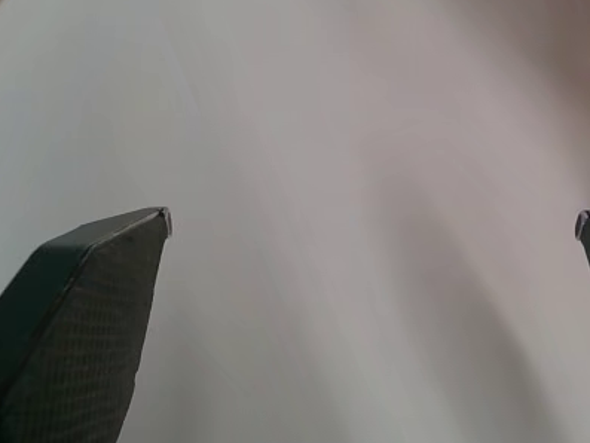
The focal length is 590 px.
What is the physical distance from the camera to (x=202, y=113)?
0.184 meters

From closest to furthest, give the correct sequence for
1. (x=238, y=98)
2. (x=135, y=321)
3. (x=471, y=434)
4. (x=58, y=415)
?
(x=58, y=415)
(x=135, y=321)
(x=471, y=434)
(x=238, y=98)

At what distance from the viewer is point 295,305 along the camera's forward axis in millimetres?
154

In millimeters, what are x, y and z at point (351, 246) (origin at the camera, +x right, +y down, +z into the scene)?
(15, 6, 158)

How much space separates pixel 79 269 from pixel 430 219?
104 mm

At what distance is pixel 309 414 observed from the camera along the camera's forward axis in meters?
0.143

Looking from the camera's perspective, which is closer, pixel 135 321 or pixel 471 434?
pixel 135 321

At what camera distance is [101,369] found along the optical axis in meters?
0.077

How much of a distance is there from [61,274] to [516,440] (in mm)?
107

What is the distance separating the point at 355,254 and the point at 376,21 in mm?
80

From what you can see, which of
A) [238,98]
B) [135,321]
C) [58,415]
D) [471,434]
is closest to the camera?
[58,415]

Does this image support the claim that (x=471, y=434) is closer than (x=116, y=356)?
No

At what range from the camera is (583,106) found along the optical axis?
0.157 meters

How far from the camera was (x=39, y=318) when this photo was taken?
2.54 inches

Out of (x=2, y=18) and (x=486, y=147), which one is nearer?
(x=486, y=147)

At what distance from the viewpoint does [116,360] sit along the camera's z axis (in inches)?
3.21

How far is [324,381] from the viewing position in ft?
0.479

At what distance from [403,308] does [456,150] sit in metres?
0.047

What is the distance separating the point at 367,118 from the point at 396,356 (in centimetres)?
7.0

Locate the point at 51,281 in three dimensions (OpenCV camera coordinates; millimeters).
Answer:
(-28, 7, 69)

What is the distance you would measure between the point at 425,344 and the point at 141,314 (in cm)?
7.7

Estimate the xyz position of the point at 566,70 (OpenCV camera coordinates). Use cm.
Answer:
(7.9, -4.4, 16.2)

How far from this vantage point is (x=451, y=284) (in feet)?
0.483
